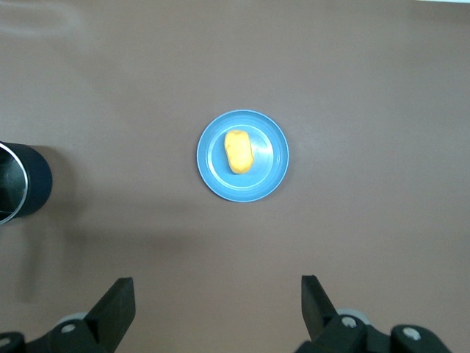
Estimate the distance from the camera to the blue plate. (Unit: centimeters) Digits only.
=> 62.5
Can the hand, opened 8.1 centimeters, get around the blue plate? True or false?
=> false
